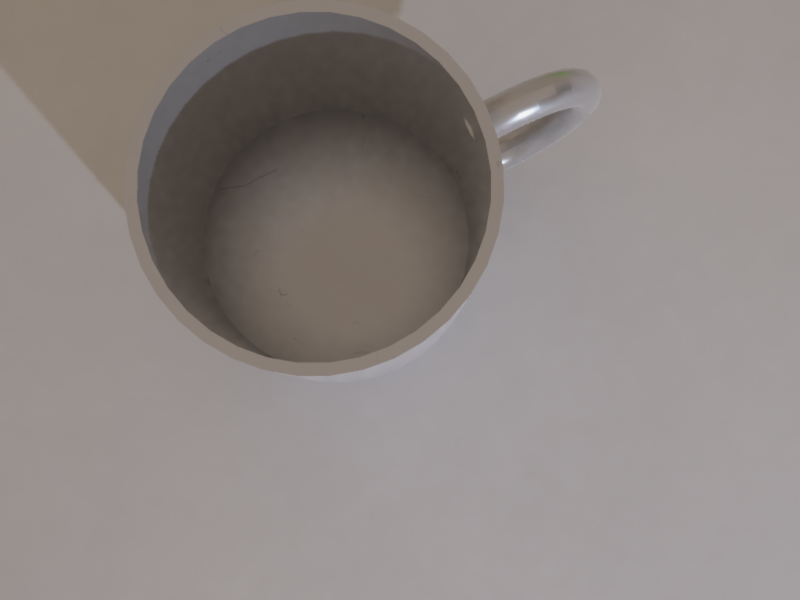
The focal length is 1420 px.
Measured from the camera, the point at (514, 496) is 0.44m away.
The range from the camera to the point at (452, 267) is 0.44m.
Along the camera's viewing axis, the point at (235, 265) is 0.44m out.
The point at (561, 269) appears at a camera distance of 0.44m.
